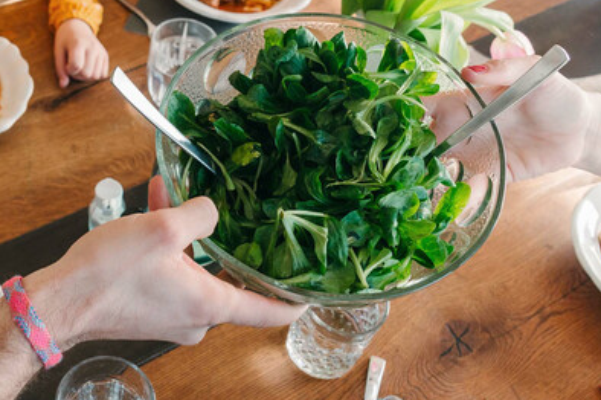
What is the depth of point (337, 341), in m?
0.99
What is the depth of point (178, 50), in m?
1.33
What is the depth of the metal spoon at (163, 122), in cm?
76.8
